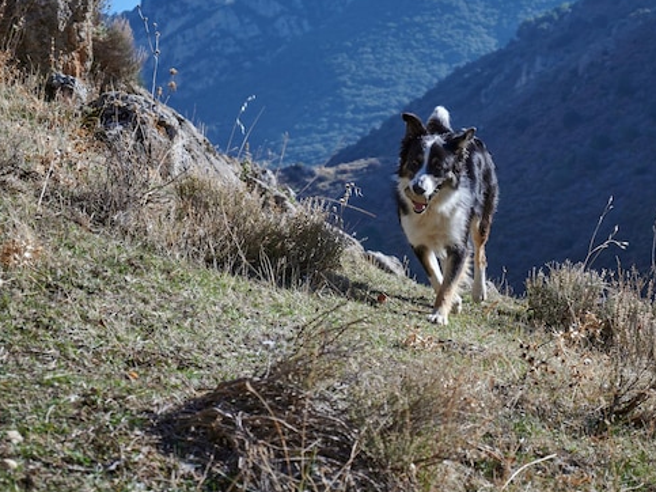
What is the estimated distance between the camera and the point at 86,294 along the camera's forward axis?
4752 millimetres

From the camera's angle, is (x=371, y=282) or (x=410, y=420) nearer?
(x=410, y=420)

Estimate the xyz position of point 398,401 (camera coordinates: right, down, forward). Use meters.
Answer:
(0.30, 0.65, 3.78)

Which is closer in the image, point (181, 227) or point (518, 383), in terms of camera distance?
point (518, 383)

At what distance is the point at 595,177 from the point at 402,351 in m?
60.4

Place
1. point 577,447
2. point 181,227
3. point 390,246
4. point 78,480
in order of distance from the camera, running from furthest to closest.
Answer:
point 390,246 > point 181,227 > point 577,447 > point 78,480

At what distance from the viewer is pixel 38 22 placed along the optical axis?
10.9 meters

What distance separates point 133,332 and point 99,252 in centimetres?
110

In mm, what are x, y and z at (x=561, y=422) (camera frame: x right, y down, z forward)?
(1196, 900, 4626)

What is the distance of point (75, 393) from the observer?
11.9 ft

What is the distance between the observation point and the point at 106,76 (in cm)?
1252

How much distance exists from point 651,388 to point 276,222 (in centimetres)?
345

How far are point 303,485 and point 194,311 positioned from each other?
1.90 meters

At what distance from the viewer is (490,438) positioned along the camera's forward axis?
418cm

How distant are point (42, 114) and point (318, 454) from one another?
627 cm

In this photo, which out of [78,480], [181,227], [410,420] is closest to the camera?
[78,480]

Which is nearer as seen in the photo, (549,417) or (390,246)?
(549,417)

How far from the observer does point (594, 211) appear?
183ft

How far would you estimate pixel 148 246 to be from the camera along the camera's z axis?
593 centimetres

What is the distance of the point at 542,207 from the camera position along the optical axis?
58623 mm

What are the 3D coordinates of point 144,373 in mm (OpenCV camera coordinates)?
(-811, 562, 4017)

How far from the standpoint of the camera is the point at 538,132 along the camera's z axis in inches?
2963

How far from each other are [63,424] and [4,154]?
3.53 metres
